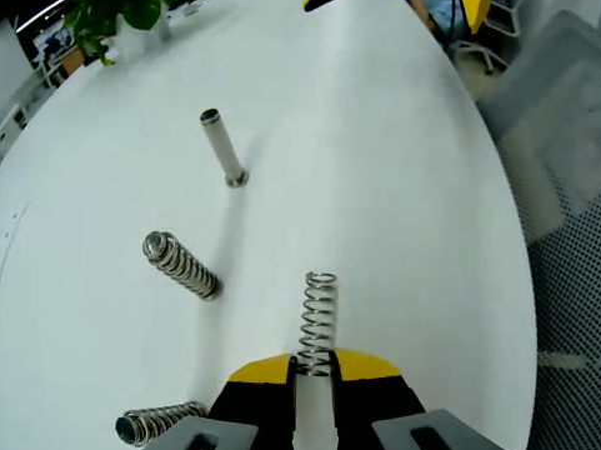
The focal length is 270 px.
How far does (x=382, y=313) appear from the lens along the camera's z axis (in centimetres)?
13.0

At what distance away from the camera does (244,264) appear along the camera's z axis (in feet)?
0.50

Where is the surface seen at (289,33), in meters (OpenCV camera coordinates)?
(-0.020, -0.300, 0.335)

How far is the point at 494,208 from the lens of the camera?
0.499ft

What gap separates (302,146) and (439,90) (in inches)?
6.60

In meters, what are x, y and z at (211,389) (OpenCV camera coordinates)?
(-0.049, 0.089, 0.118)

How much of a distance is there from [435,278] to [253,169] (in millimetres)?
144

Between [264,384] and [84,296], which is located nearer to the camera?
[264,384]

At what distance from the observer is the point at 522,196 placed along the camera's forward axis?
0.554 feet

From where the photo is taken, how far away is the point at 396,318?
128 mm

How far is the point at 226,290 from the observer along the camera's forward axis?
14.7cm

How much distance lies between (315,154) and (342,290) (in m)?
0.10

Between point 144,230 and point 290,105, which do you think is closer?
point 144,230

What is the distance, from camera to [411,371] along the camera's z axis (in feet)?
0.37

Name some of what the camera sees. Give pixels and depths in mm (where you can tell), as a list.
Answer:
- mesh chair (600,214)
- loose spring (316,303): 137 mm

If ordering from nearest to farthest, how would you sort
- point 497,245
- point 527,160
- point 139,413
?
point 139,413
point 497,245
point 527,160

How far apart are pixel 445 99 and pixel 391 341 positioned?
9.14 inches

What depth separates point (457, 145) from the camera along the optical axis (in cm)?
18.4
